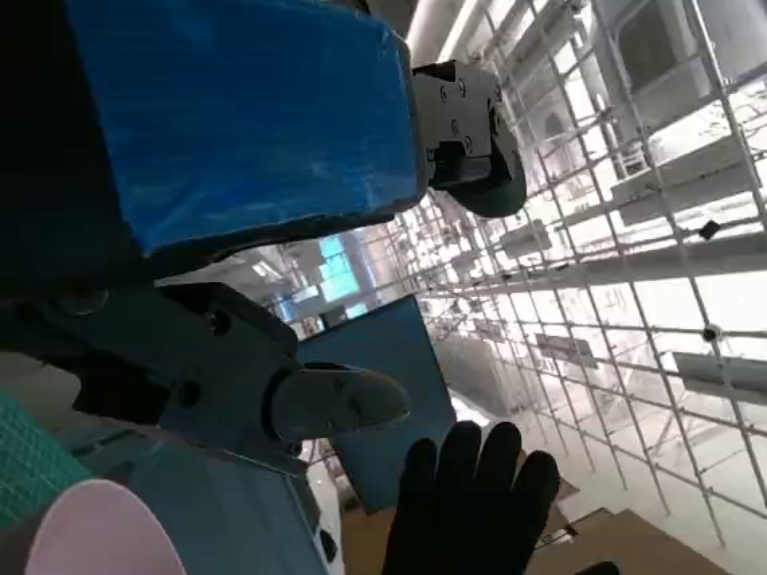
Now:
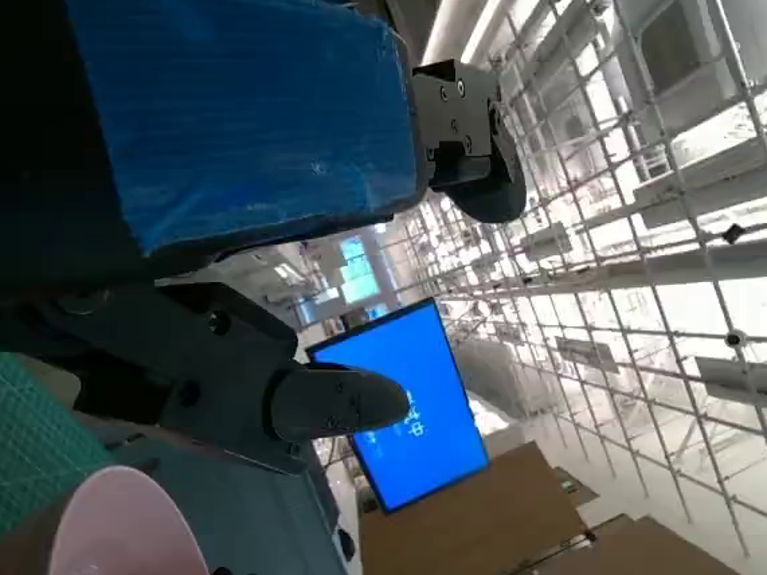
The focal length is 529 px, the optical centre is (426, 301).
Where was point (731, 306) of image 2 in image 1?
[707, 302]
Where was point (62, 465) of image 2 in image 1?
[25, 473]
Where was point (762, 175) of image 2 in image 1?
[736, 172]
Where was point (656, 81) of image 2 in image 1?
[633, 79]
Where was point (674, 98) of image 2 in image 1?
[651, 96]
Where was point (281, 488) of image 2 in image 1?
[261, 490]
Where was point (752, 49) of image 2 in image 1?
[727, 48]
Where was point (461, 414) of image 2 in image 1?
[443, 412]
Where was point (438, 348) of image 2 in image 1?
[419, 346]
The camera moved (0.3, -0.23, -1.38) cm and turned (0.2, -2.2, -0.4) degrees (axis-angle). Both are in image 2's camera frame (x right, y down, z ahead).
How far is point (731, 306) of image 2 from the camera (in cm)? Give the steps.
In image 1: (707, 302)
Lens distortion: small
With the camera's turn undone = (707, 302) rotated by (-0.2, 2.2, 0.4) degrees = (734, 306)
Shift in x = 734 - 731 = 3 px, too small to triangulate
Depth ≈ 325.0 cm
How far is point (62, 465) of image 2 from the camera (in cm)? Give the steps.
In image 1: (25, 473)
Lens distortion: small
With the camera's turn undone = (25, 473) rotated by (-0.2, 2.2, 0.4) degrees = (55, 468)
Shift in x = 55 - 62 = -7 px, too small to triangulate
Depth ≈ 44.2 cm
